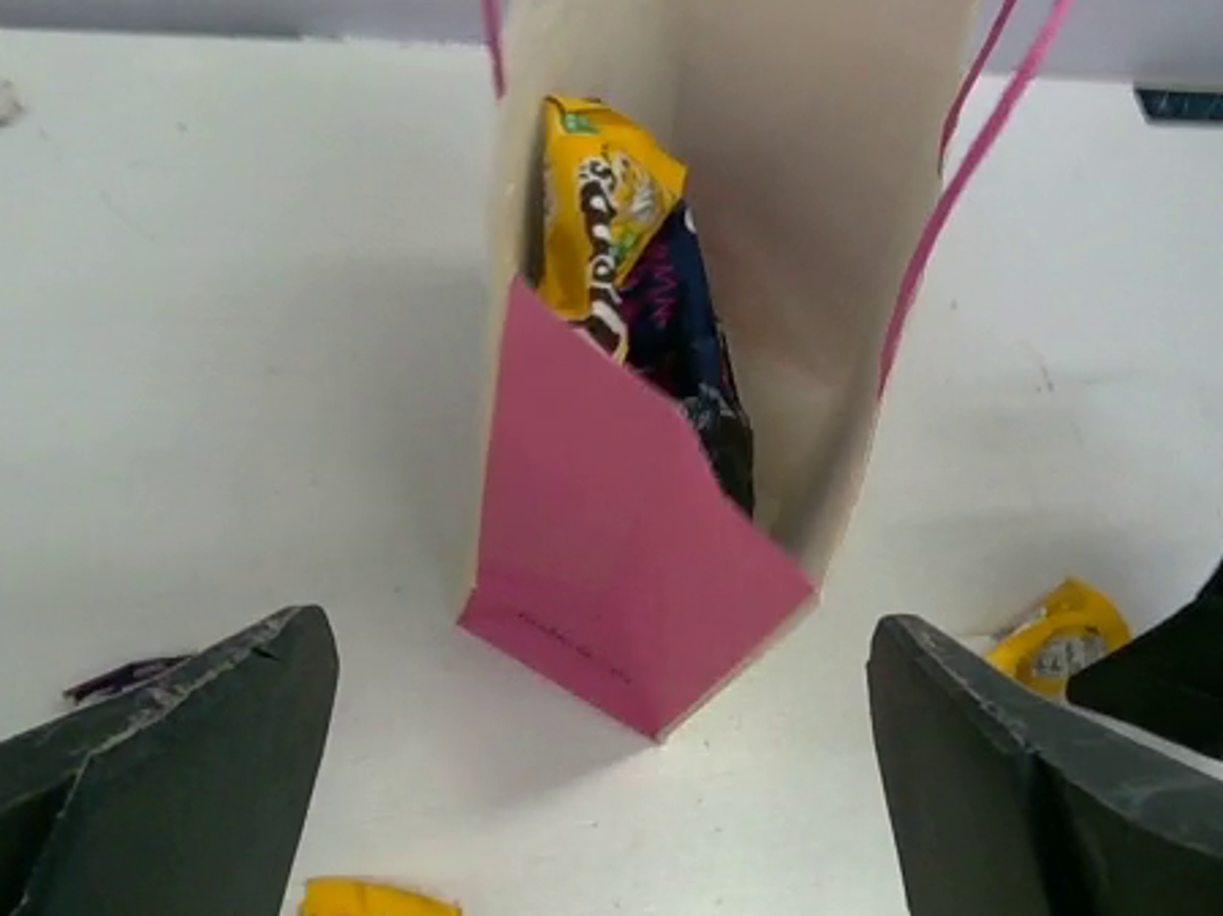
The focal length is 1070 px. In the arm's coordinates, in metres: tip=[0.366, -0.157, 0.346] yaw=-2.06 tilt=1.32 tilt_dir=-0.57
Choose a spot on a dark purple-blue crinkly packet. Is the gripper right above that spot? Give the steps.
Dark purple-blue crinkly packet: at (688, 343)
Where the gripper would land: (390, 874)
Offset right in the picture ≈ 0.074 m
Offset up in the picture ≈ 0.166 m
Picture right, in the arm's axes = (cos(yaw), sin(yaw)) = (cos(-2.06), sin(-2.06)) = (-0.470, -0.883)
Picture up, in the arm's axes = (-sin(yaw), cos(yaw)) = (0.883, -0.470)
Move = offset right * picture right + offset up * picture up = 0.074 * (-0.470, -0.883) + 0.166 * (0.883, -0.470) = (0.112, -0.143) m
Goal = tip + move = (0.366, -0.157) + (0.112, -0.143) = (0.478, -0.300) m
Distance to move = sqrt(0.112^2 + (-0.143)^2) = 0.182 m
Lined up (within 0.02 m)? 0.182 >= 0.02, so no
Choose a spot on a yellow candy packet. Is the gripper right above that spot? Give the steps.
Yellow candy packet: at (604, 210)
Where the gripper would land: (390, 874)
Offset right in the picture ≈ 0.034 m
Offset up in the picture ≈ 0.190 m
Picture right, in the arm's axes = (cos(yaw), sin(yaw)) = (cos(-2.06), sin(-2.06)) = (-0.470, -0.883)
Picture up, in the arm's axes = (-sin(yaw), cos(yaw)) = (0.883, -0.470)
Move = offset right * picture right + offset up * picture up = 0.034 * (-0.470, -0.883) + 0.190 * (0.883, -0.470) = (0.152, -0.119) m
Goal = tip + move = (0.366, -0.157) + (0.152, -0.119) = (0.518, -0.276) m
Distance to move = sqrt(0.152^2 + (-0.119)^2) = 0.193 m
Lined up (within 0.02 m)? 0.193 >= 0.02, so no
